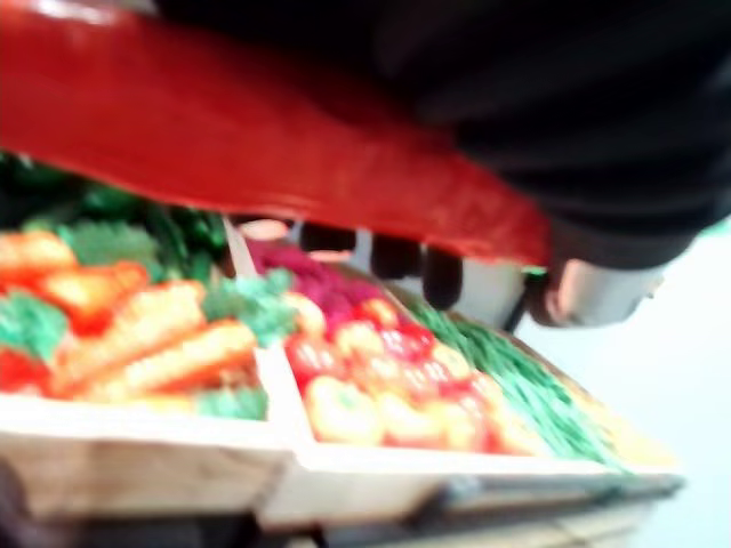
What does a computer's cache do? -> It keeps frequently used data close at hand so it can be accessed faster.
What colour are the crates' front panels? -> Pale wood or cream
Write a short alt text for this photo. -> A blurry close view of colourful vegetables in wooden crates, with a long red object across the top.
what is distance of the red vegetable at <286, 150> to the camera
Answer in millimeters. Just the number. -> 74
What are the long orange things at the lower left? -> They look like carrots.
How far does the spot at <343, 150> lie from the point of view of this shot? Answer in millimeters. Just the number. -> 77
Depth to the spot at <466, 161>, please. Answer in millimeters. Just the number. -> 84
